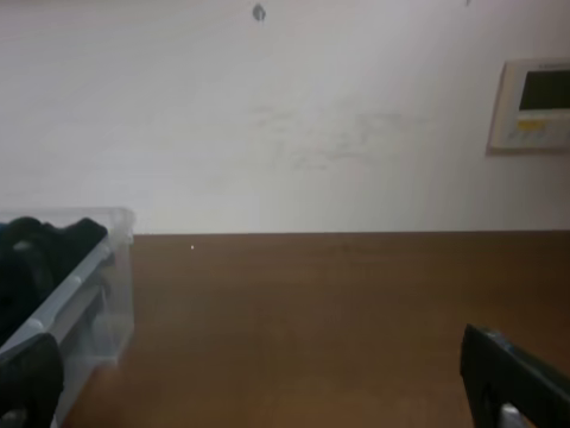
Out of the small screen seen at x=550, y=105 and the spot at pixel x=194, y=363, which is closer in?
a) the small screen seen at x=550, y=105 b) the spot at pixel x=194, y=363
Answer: b) the spot at pixel x=194, y=363
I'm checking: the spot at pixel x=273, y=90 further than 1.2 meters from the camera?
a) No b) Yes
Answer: a) No
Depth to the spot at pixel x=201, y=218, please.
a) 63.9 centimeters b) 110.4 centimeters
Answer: a) 63.9 centimeters
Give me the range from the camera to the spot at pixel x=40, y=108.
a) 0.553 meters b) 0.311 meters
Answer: a) 0.553 meters
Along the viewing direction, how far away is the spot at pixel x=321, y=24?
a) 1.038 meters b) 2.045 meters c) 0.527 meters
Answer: c) 0.527 meters
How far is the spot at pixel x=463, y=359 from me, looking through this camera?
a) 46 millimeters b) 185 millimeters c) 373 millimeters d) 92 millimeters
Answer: d) 92 millimeters
